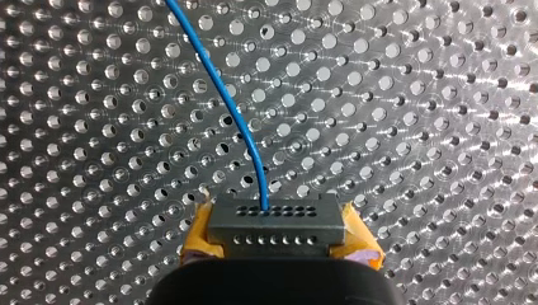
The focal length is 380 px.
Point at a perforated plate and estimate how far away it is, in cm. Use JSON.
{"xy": [383, 88], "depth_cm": 24.8}
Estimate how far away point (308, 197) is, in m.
0.267
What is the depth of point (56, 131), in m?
0.271
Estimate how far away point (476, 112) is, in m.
0.246
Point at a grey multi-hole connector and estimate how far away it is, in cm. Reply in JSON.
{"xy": [293, 230], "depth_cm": 11.4}
